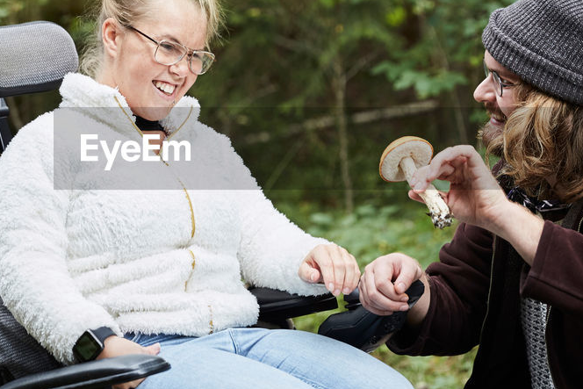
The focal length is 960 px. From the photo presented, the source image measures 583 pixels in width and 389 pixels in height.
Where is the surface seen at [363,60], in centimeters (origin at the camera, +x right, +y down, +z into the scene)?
(50, -94, 673)

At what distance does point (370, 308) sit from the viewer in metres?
2.11

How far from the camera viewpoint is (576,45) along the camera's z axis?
6.08 feet

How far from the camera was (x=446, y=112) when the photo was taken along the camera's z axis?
267 inches

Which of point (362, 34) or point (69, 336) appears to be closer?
point (69, 336)

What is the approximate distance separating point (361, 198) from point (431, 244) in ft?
4.03

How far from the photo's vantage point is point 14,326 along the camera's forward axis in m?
2.00

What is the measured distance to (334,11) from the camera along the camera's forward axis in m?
6.39

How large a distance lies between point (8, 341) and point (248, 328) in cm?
54

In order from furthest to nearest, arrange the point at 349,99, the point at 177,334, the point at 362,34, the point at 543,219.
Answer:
the point at 349,99 > the point at 362,34 > the point at 177,334 > the point at 543,219

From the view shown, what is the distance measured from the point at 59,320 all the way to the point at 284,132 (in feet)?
16.8

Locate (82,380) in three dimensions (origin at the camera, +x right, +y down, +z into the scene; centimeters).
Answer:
(-38, 34, 172)

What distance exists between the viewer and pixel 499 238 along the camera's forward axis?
7.04ft

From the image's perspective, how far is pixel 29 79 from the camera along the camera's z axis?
228cm

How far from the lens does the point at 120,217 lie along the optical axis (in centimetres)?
205

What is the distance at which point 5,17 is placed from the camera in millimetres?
5333

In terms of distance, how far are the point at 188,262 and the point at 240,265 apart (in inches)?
9.6

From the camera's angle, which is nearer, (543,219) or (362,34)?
(543,219)

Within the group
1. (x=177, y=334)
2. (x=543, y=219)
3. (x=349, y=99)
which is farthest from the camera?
(x=349, y=99)

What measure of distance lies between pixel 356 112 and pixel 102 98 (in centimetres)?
531

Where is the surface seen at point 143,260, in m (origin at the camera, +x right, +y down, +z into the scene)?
(-0.32, 0.14, 2.07)

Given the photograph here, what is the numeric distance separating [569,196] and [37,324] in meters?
1.09

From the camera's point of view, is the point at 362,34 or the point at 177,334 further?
the point at 362,34
